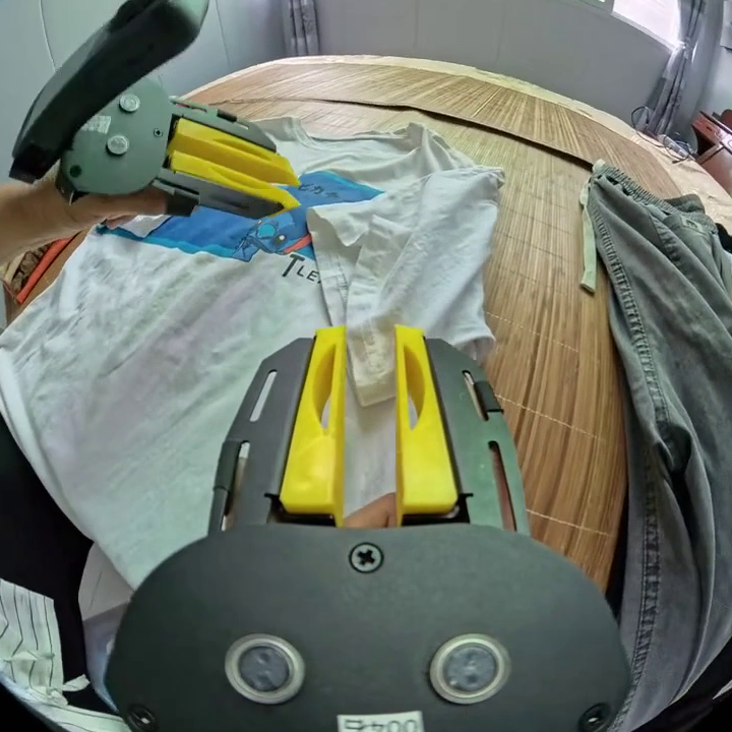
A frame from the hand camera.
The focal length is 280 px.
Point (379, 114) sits 41.0 cm from the camera.
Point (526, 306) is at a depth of 22.4 cm.
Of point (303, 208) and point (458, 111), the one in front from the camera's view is point (303, 208).
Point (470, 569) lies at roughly 4.4 cm from the camera.
